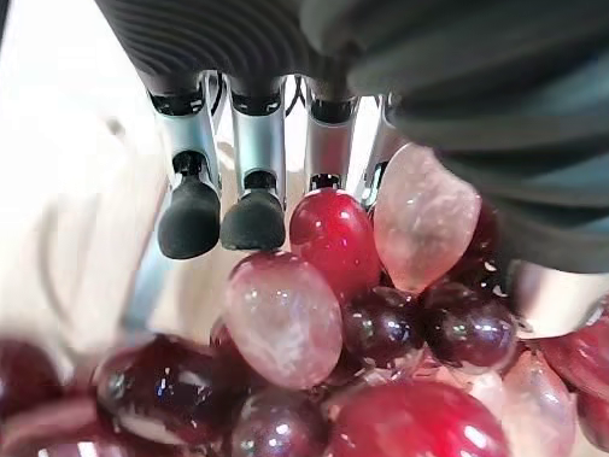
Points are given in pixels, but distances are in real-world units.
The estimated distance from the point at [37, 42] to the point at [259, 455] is 13.7 cm.
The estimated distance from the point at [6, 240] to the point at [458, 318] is 14.5 cm.
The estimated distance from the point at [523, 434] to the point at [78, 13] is 18.0 cm.
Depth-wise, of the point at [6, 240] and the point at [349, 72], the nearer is the point at [349, 72].
